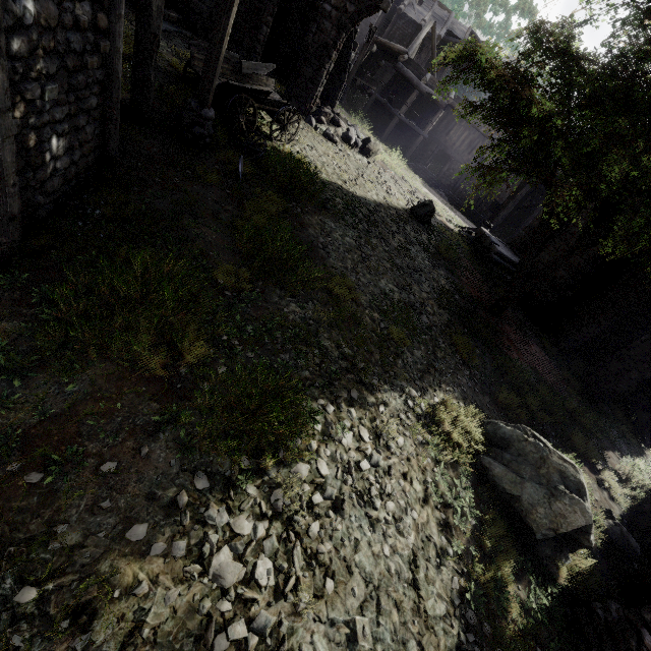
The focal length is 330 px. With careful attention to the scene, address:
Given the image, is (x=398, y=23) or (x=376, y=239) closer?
(x=376, y=239)

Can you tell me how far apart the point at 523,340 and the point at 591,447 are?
4.50m

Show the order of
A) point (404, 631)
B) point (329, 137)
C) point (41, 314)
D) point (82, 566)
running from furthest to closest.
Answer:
point (329, 137) > point (41, 314) > point (404, 631) > point (82, 566)

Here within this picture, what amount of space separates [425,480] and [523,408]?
192 inches

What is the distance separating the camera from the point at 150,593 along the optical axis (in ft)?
9.11

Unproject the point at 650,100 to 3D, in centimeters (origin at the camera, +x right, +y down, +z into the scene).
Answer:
(710, -492, 711)

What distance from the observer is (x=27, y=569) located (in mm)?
2592

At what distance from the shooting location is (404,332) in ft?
24.3

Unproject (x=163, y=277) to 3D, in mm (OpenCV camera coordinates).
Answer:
(-2264, -674, 4543)

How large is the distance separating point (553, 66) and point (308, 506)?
13508mm

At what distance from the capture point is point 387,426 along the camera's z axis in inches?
207

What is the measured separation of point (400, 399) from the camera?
5977mm

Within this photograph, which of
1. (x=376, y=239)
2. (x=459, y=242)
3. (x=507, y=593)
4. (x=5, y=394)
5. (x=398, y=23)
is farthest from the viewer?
(x=398, y=23)

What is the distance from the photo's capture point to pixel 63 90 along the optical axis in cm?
415

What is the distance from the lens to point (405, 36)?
33906 millimetres

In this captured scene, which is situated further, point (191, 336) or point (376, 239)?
point (376, 239)

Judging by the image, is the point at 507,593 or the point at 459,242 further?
the point at 459,242

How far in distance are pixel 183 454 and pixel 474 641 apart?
4210 mm

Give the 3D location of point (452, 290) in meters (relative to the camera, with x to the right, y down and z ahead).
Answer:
(4.45, -1.23, 11.43)

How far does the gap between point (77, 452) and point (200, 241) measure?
3.94 meters

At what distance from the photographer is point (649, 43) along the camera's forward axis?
23.4 ft

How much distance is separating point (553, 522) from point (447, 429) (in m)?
1.98

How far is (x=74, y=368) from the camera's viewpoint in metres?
3.54
